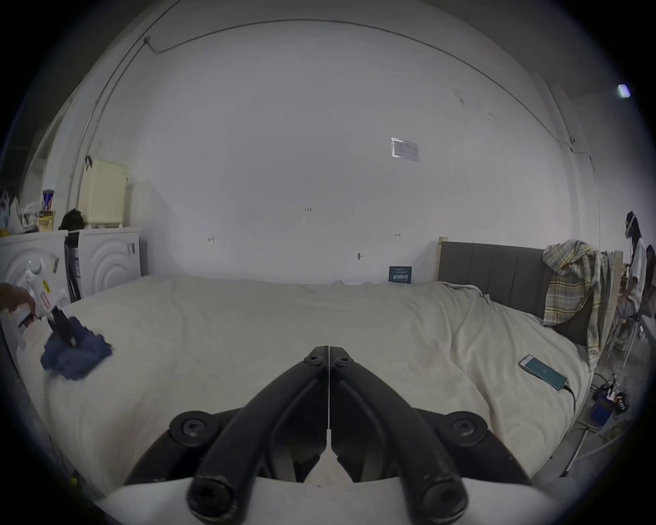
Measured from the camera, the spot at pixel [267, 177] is 1.125 m away.
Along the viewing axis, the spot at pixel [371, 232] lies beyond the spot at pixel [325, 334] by 0.703 m.
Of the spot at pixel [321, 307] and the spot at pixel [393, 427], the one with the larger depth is the spot at pixel [321, 307].
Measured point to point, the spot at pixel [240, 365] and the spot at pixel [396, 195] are 1.280 m apart.
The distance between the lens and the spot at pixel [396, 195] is 1.220 m.
